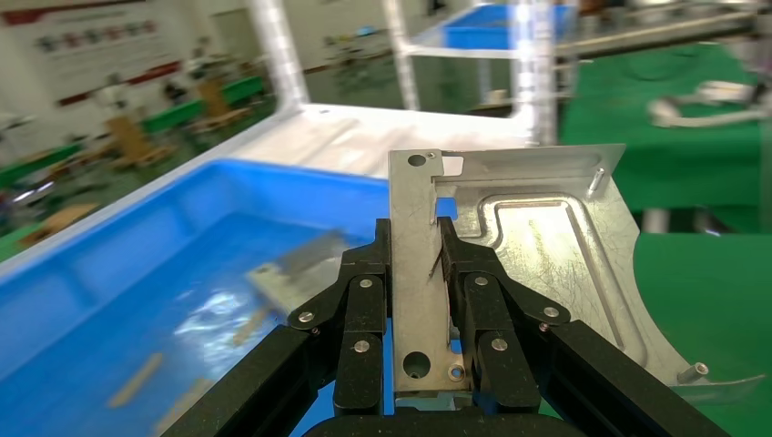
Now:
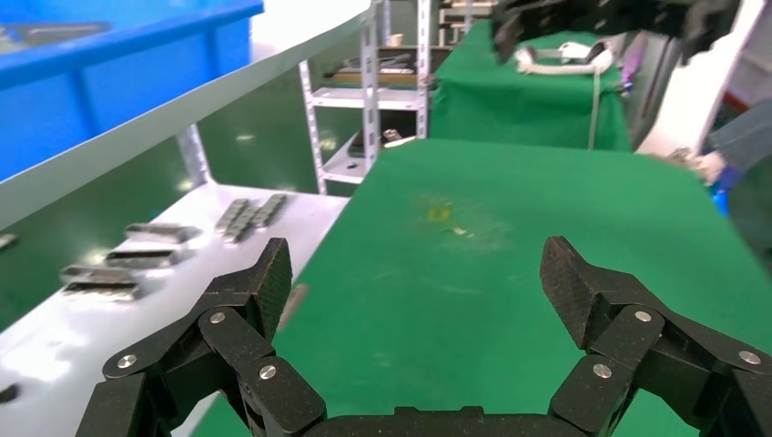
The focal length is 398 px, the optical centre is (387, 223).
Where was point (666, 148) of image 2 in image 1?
out of view
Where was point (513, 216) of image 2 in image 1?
[749, 349]
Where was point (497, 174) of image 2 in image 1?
[698, 283]
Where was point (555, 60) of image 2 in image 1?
[700, 105]
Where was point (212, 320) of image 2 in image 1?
on the gripper
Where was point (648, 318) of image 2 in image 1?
on the gripper
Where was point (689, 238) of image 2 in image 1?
out of view
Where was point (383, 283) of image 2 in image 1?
out of view
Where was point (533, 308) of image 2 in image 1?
out of view
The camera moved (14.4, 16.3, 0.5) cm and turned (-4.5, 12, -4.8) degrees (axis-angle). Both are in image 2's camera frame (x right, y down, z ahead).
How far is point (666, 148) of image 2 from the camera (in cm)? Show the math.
Match in image 1: out of view, so can't triangulate
Depth by eye: about 145.8 cm
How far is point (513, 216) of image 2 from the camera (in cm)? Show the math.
Match in image 1: (749, 349)
Lens distortion: small
With the camera's turn undone = (749, 349) rotated by (4.5, -12, 4.8) degrees = (606, 322)
Parallax in y = 322 - 216 = 106 px
Pixels from centre = 322 - 223 = 99 px
Depth = (focal length * move down - pixels from centre * move ahead) / parallax = (398 * 16.3 - 99 * 0.5) / 106 = (6487.4 - 49.5) / 106 = 6437.9 / 106 = 60.7 cm
